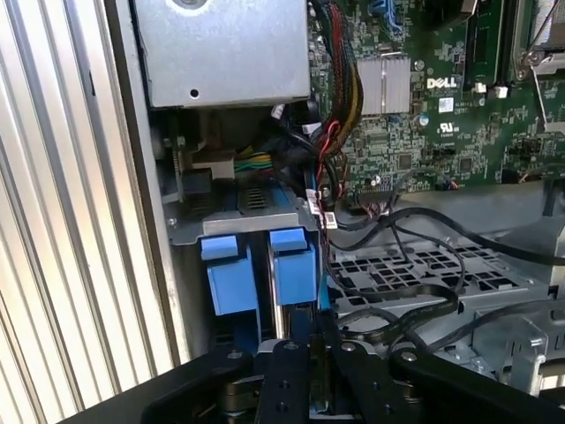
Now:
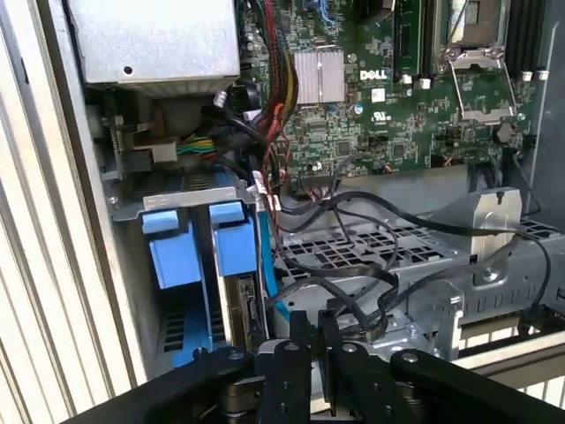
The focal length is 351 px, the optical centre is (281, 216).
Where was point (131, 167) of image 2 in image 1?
[191, 188]
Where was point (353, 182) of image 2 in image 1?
[413, 197]
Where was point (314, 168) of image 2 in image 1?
[373, 182]
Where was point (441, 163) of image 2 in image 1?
[516, 180]
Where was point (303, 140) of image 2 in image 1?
[362, 152]
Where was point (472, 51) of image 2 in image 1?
[559, 54]
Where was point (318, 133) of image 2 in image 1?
[378, 146]
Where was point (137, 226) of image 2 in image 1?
[194, 249]
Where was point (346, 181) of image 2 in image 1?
[406, 196]
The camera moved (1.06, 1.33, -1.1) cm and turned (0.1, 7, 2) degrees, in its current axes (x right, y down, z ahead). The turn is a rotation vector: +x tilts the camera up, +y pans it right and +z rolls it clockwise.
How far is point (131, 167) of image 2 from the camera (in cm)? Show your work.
Same point in image 1: (191, 188)
Lens distortion: small
Corrected for the turn = (191, 188) rotated by (-0.1, -7, -2) degrees = (143, 192)
Shift in y = 192 - 167 = 25 px
Pixels from centre = 192 - 216 = -24 px
Depth = (focal length · move down - pixels from centre · move ahead) / shift = (351 · 1.33 - (-24) · (-1.1)) / 25 = (466.83 - 26.4) / 25 = 440.43 / 25 = 17.6 cm
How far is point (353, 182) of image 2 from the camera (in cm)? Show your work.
Same point in image 1: (413, 197)
Lens distortion: small
Corrected for the turn = (413, 197) rotated by (-0.1, -7, -2) degrees = (365, 195)
Shift in y = 195 - 182 = 13 px
Pixels from centre = 195 - 216 = -21 px
Depth = (focal length · move down - pixels from centre · move ahead) / shift = (351 · 1.33 - (-21) · (-1.1)) / 13 = (466.83 - 23.1) / 13 = 443.73 / 13 = 34.1 cm
